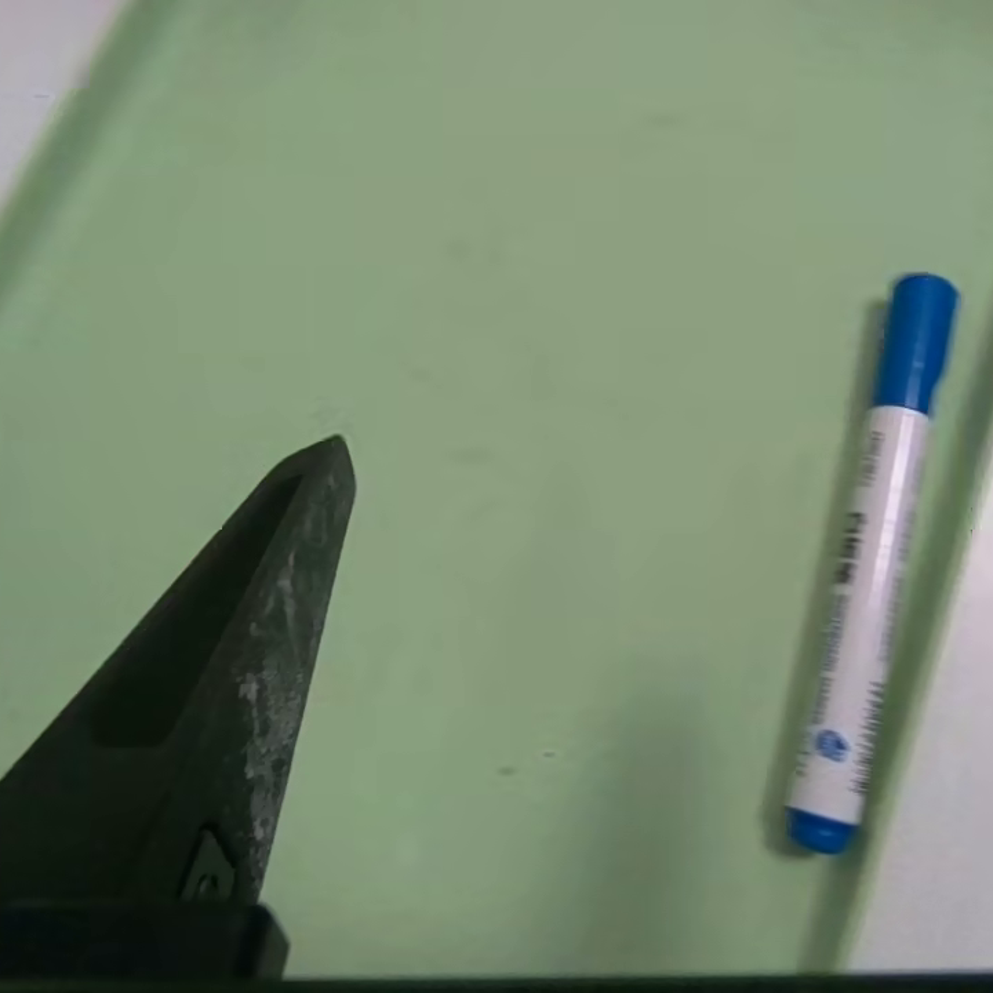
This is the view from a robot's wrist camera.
Report the depth value at the tray @ x=149, y=276. Roughly is fine.
248 mm.
What's the minimum gripper opening that fits around the marker @ x=873, y=559? Roughly is fine.
16 mm.
Tell me the distance between the camera and the marker @ x=873, y=559. Roughly is fine.
215 mm.
What is the true 3D distance from the marker @ x=873, y=559 to the tray @ x=149, y=276? Roughly is fine.
211 mm.
how long is the marker @ x=873, y=559
Roughly is fine.
144 mm.
